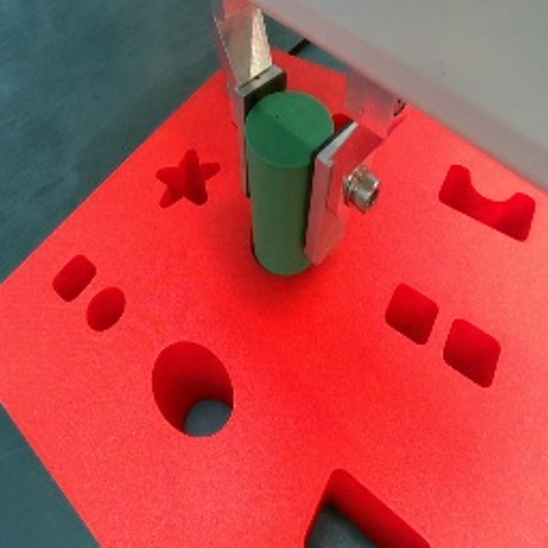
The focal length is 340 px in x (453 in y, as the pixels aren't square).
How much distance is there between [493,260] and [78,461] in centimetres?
18.3

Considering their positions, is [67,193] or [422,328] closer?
[422,328]

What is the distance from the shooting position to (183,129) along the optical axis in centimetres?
21.1

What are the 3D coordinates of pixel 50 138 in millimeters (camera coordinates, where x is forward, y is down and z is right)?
(230, -72, -151)

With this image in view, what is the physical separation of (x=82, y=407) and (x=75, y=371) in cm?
1.4

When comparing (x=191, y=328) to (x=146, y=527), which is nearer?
(x=146, y=527)

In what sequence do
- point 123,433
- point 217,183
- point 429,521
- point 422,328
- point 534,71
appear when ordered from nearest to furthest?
point 534,71 → point 429,521 → point 123,433 → point 422,328 → point 217,183

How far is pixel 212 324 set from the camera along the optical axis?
14.7cm

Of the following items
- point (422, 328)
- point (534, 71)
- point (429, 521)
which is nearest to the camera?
point (534, 71)

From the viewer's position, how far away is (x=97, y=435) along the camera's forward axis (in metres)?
0.13

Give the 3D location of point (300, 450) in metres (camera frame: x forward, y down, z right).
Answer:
(0.120, 0.047, 0.012)

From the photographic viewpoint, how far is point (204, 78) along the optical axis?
288 millimetres

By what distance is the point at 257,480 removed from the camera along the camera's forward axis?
117mm

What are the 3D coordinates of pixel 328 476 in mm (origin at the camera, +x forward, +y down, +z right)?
(116, 52, 21)

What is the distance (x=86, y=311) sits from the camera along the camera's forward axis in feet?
0.51

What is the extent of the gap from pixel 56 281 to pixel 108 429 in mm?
71

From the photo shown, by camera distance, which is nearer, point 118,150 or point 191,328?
point 191,328

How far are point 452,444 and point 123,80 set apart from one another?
272 millimetres

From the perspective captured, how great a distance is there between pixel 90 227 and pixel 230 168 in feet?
0.26

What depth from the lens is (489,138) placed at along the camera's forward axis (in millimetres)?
63

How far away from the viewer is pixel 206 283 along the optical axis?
0.16 metres

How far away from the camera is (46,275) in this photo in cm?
16.6

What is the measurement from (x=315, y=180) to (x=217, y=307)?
63 mm
